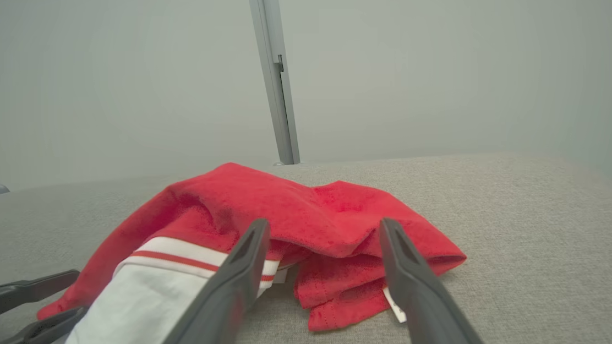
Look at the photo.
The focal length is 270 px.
| depth reading for the spot at column 574, row 325 | 0.15m |
| camera-to-spot at column 115, row 17 distance | 0.65m |
| distance from camera to the spot at column 186, row 10 | 0.63m |
| the spot at column 558, row 18 depth estimate | 0.51m |
| range to the spot at column 284, row 82 | 0.66m |
| nearer of the spot at column 398, row 336 and the spot at column 598, row 272 | The spot at column 398, row 336 |
| d(the spot at column 115, row 17, the spot at column 574, row 325) | 0.89m |
